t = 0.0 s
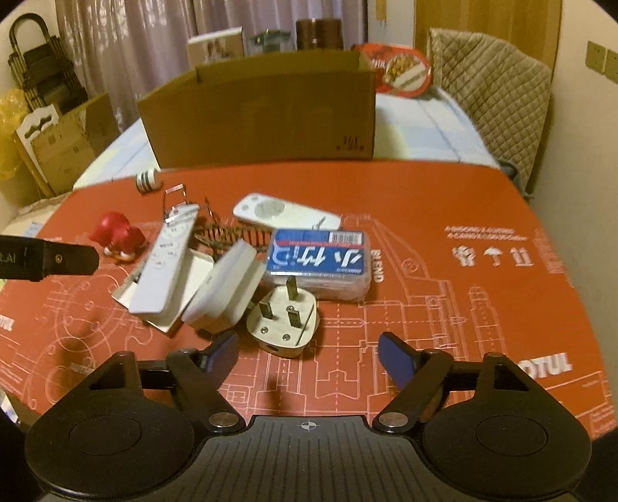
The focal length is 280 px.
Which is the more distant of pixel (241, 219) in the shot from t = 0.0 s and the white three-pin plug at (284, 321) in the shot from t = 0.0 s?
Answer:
pixel (241, 219) in the shot from t = 0.0 s
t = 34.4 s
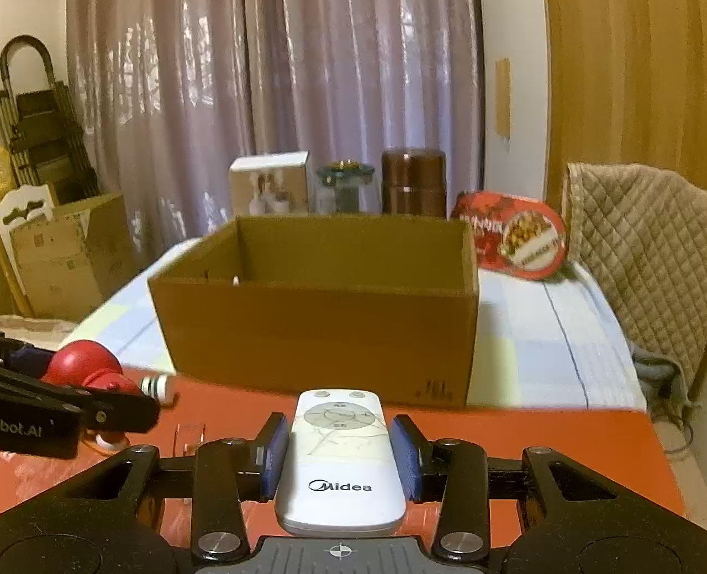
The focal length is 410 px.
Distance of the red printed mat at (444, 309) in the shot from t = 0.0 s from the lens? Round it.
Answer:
0.22 m
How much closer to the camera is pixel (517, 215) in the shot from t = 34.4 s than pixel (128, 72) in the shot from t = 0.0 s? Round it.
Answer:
0.56 m
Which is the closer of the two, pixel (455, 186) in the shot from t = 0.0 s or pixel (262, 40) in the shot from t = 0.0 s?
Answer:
pixel (455, 186) in the shot from t = 0.0 s
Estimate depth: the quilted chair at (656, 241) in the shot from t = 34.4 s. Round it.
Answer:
0.63 m
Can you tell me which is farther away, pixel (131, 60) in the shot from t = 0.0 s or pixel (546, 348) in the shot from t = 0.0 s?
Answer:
pixel (131, 60) in the shot from t = 0.0 s
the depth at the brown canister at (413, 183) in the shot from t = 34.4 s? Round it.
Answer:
0.65 m
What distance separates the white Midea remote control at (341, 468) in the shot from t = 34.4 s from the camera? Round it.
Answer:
0.11 m
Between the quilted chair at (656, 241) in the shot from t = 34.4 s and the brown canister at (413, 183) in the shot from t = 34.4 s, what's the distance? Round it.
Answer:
0.48 m
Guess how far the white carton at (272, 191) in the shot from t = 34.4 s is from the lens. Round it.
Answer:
0.67 m
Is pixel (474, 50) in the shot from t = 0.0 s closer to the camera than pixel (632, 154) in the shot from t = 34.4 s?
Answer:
yes
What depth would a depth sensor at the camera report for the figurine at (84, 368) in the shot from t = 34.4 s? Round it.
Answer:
0.17 m
